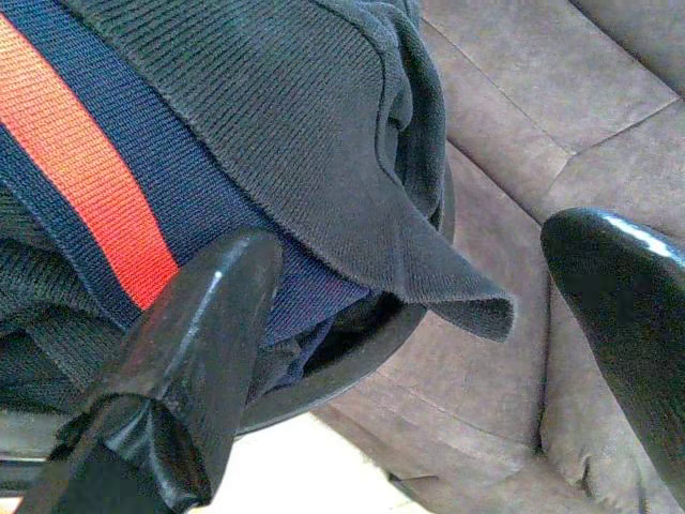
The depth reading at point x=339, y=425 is 77 cm.
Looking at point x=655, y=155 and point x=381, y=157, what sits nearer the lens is point x=381, y=157.
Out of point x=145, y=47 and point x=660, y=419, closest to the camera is point x=660, y=419.
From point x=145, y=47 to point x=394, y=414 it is 58 cm.
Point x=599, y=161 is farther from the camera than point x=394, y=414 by 20 cm.
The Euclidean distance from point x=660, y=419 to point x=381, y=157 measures 11 cm.
